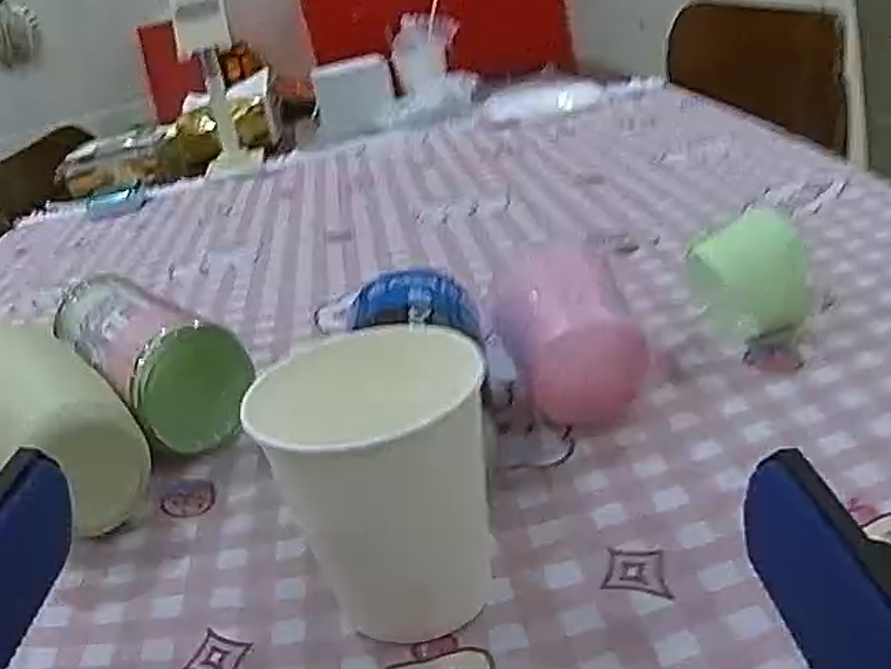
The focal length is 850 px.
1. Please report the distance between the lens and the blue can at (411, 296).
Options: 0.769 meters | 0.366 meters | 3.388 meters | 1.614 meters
0.366 meters
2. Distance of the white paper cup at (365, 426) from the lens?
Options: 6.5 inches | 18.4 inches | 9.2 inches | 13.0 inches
9.2 inches
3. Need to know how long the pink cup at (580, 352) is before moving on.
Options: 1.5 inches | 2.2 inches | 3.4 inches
3.4 inches
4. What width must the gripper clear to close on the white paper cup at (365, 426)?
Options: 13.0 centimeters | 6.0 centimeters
6.0 centimeters
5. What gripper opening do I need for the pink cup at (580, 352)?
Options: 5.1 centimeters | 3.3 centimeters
5.1 centimeters
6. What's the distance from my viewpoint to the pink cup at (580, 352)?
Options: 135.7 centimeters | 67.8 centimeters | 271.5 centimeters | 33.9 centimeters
33.9 centimeters
